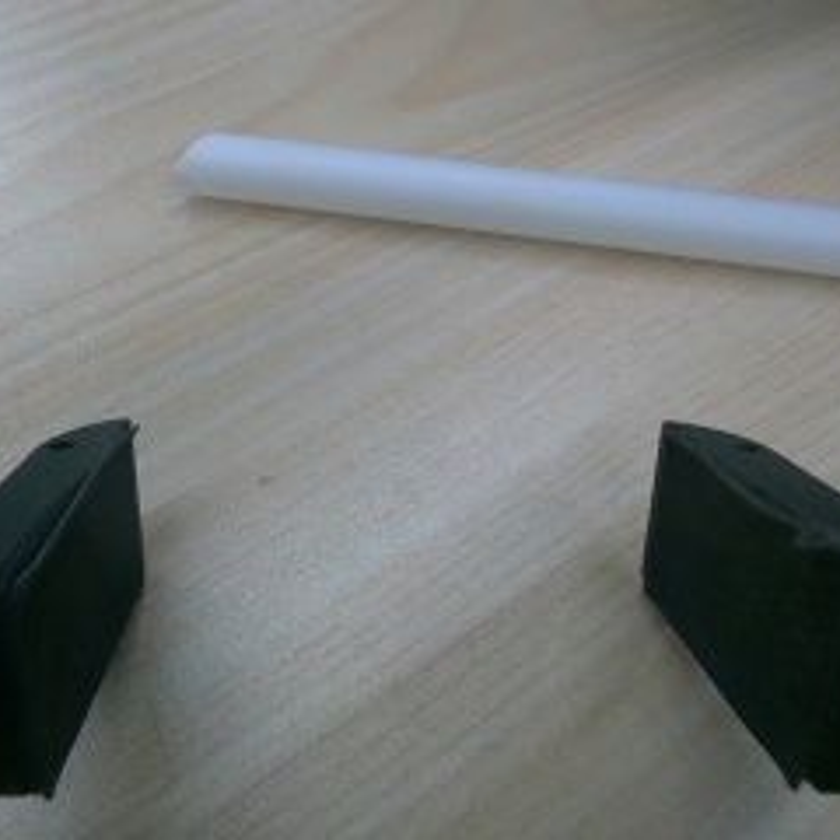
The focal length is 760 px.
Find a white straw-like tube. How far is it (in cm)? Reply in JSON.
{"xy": [565, 208], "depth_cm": 13.7}
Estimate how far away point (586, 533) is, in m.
0.113
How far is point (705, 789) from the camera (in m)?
0.096
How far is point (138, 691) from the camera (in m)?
0.099
